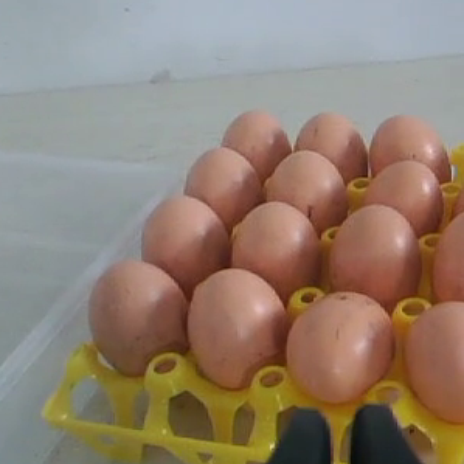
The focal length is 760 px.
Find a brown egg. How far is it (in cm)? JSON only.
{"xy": [137, 304], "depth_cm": 31.8}
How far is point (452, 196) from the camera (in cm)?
37.5
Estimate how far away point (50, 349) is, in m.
0.322
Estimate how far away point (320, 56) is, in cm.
66.1
